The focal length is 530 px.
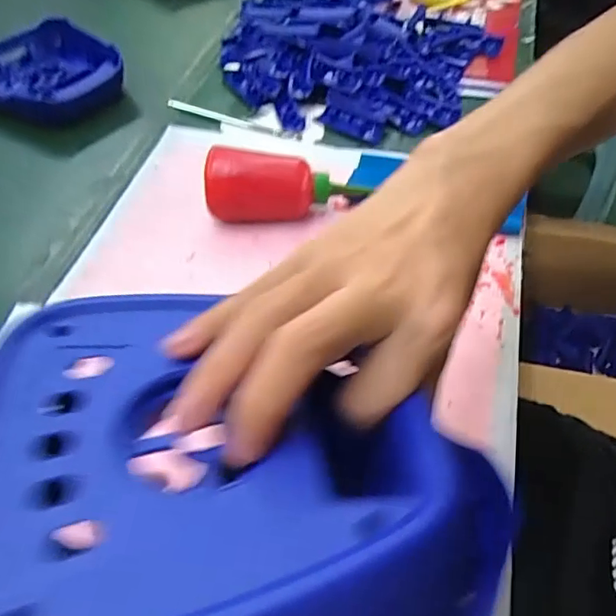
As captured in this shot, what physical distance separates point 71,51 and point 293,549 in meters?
0.80

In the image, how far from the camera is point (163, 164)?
0.58m

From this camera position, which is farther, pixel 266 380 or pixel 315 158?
pixel 315 158

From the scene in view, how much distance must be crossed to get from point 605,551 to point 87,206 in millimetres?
625

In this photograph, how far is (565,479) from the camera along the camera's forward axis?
51.7cm

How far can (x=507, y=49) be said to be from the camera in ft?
2.36

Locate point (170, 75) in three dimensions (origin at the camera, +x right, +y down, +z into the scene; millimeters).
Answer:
(-229, -386, 933)

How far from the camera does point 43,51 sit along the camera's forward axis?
2.461ft

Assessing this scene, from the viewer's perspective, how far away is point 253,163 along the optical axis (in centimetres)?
50.2

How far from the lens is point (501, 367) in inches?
16.02

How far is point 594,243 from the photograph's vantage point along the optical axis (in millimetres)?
1130

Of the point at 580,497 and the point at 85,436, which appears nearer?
the point at 85,436

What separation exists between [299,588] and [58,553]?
6.9 cm

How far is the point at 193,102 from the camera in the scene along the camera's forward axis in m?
0.66

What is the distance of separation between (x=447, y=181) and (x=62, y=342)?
0.17 m

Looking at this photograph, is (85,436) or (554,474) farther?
(554,474)

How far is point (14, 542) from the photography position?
5.77 inches

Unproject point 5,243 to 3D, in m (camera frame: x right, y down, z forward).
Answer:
(-0.311, -0.064, 0.561)

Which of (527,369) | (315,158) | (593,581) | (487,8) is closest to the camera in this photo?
(593,581)

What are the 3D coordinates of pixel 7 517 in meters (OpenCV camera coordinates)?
(-0.088, 0.062, 0.152)

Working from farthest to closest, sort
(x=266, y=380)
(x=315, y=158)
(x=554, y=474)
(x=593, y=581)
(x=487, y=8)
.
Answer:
(x=487, y=8) → (x=315, y=158) → (x=554, y=474) → (x=593, y=581) → (x=266, y=380)

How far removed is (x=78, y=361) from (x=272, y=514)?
0.329ft

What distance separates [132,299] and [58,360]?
4.0 cm
